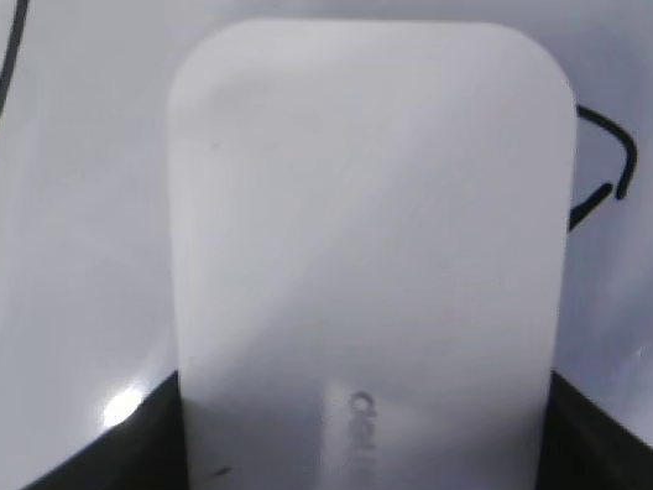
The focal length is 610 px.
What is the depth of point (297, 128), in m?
0.085
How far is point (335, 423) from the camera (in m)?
0.098
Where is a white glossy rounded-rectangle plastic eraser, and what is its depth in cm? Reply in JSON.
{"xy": [371, 172], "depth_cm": 8.7}
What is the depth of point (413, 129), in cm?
8.5
